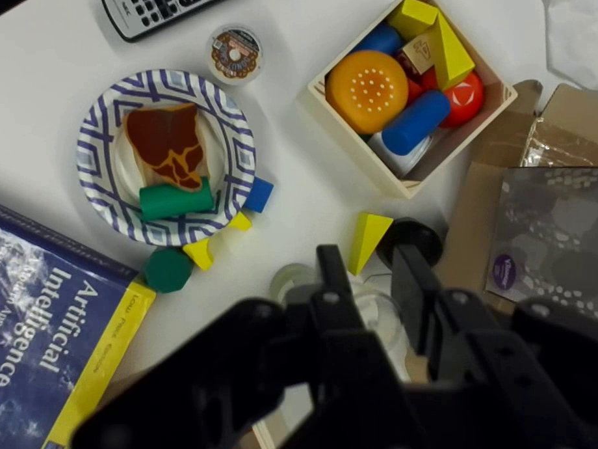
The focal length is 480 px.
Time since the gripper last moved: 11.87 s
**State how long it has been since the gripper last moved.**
It has been 11.87 s since the gripper last moved.

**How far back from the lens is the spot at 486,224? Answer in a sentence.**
The depth at the spot at 486,224 is 44.9 cm.

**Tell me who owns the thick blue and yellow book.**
I can't tell from the photo who owns the book.

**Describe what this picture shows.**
A black robotic gripper reaches over a white table holding a patterned plate with a toy steak, a wooden box of colourful blocks and toys, a textbook, part of a remote control and a cardboard box.

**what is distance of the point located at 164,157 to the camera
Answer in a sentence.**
The range from the camera to the point located at 164,157 is 40.3 cm.

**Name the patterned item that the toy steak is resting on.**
A blue and white plate.

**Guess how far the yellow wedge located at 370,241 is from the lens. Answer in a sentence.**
The yellow wedge located at 370,241 has a depth from the camera of 45.5 cm.

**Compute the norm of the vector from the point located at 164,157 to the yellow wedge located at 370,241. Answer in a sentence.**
The distance from the point located at 164,157 to the yellow wedge located at 370,241 is 20.3 cm.

